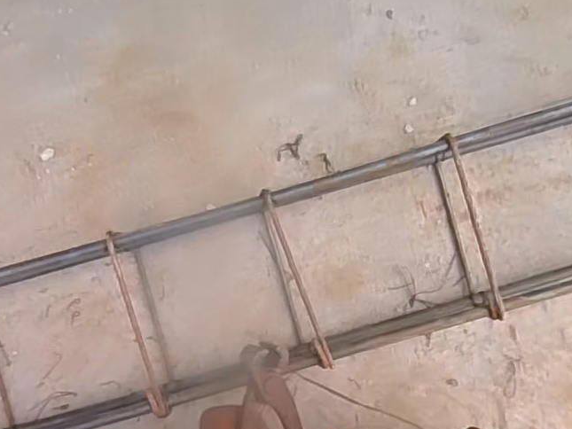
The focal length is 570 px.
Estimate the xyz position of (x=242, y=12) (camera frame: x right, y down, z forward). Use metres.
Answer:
(-0.039, -0.170, 0.500)

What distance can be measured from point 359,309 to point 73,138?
28.8 centimetres

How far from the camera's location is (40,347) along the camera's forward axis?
47.2cm

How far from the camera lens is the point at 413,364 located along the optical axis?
500mm

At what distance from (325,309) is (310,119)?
16.5 centimetres

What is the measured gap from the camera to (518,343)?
0.504 meters

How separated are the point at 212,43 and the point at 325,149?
13.2 cm

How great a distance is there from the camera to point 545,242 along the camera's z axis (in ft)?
1.677

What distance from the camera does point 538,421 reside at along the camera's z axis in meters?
0.500

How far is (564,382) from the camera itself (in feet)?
1.661

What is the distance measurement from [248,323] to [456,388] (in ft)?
0.624

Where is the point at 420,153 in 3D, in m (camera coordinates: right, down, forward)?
(0.099, -0.044, 0.440)

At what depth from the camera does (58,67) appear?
488 millimetres

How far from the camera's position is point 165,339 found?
0.483 metres

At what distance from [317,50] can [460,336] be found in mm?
277

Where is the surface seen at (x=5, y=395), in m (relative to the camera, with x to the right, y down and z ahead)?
(-0.245, 0.158, 0.468)

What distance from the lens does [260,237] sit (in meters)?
0.493

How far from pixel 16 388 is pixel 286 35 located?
1.259 ft

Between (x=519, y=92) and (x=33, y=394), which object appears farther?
(x=519, y=92)
